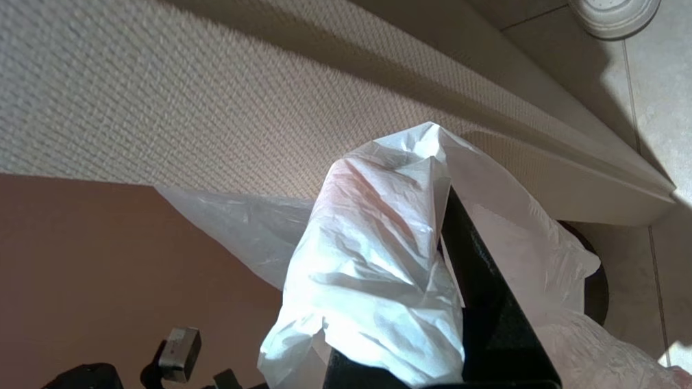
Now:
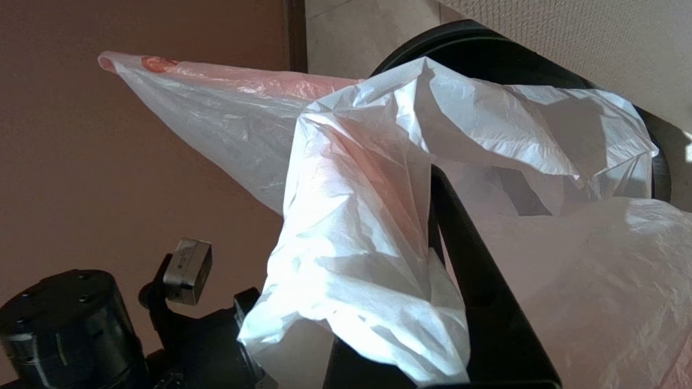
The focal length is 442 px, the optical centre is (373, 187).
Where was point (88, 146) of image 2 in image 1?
[90, 223]
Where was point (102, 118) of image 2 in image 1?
[105, 197]
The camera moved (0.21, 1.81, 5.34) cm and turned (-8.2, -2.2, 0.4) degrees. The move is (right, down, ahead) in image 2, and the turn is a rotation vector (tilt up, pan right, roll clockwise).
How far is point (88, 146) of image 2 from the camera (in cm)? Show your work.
In image 1: (90, 223)
Lens distortion: small
With the camera's turn undone = (90, 223) rotated by (8.2, 2.2, -0.4) degrees = (114, 161)
Shift in x = 114 - 88 = 26 px
Pixels from centre = 114 - 373 = -259 px
Depth = (focal length · move right - pixels from centre · move ahead) / shift = (442 · 0.21 - (-259) · 5.34) / 26 = (92.82 - (-1383.06)) / 26 = 1475.88 / 26 = 56.8 cm
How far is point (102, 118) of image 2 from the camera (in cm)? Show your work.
In image 1: (105, 197)
Lens distortion: small
With the camera's turn undone = (105, 197) rotated by (8.2, 2.2, -0.4) degrees = (126, 136)
Shift in x = 126 - 102 = 24 px
Pixels from centre = 126 - 373 = -247 px
Depth = (focal length · move right - pixels from centre · move ahead) / shift = (442 · 0.21 - (-247) · 5.34) / 24 = (92.82 - (-1318.98)) / 24 = 1411.8 / 24 = 58.8 cm
